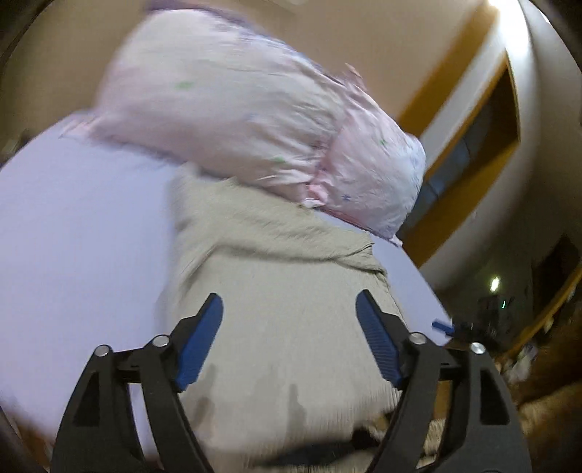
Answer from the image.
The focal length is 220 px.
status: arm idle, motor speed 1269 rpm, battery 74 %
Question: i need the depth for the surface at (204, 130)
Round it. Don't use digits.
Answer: Thirty-five centimetres.

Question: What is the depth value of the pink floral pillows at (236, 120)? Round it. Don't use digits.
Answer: Thirty-seven centimetres.

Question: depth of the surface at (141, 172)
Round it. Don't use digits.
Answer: Thirty centimetres.

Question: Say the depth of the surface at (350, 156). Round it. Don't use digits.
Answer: Fifty-five centimetres.

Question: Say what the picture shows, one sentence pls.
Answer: It shows a two-fingered gripper held over a light-coloured cloth on a bed, with patterned pillows behind.

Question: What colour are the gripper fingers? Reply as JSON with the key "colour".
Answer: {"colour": "black"}

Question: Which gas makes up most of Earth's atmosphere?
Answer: Nitrogen makes up most of Earth's atmosphere, at about 78 percent.

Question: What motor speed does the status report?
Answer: The reported motor speed is 1269 rpm.

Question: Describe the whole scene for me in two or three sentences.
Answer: A wide-angle view looks across a bed with pale lavender-blue bedding and floral pillows at the far end, with a folded beige cloth lying in the middle. Black gripper fingers reach in from the bottom edge. The right side is dark and tilted, and much of the image is blurred.

